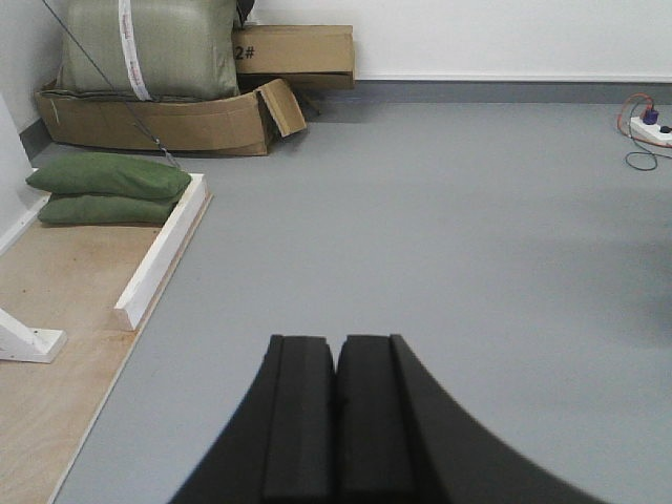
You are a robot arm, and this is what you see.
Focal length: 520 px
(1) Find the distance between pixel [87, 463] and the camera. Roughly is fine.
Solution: 106 cm
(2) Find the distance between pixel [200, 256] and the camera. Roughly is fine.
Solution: 160 cm
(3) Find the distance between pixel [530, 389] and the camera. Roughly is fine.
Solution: 118 cm
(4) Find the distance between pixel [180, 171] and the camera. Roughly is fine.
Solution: 173 cm
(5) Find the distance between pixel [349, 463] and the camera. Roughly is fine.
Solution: 9 cm
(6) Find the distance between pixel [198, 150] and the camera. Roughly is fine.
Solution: 214 cm
